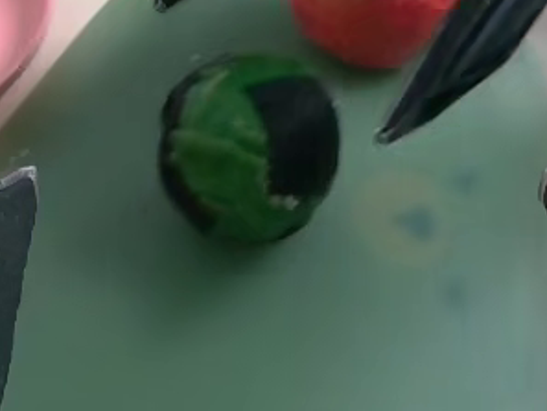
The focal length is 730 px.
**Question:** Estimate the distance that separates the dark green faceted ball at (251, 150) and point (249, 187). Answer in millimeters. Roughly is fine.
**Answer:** 11 mm

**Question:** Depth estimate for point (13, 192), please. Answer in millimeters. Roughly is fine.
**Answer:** 91 mm

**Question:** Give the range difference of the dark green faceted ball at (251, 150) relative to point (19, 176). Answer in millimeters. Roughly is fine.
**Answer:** 116 mm

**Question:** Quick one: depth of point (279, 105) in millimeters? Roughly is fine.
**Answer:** 214 mm

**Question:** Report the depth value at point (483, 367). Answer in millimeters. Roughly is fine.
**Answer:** 230 mm

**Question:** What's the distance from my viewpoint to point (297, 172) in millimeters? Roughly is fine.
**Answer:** 213 mm

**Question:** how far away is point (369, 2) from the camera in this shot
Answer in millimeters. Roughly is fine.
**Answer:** 281 mm

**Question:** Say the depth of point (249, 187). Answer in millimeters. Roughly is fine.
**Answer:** 212 mm

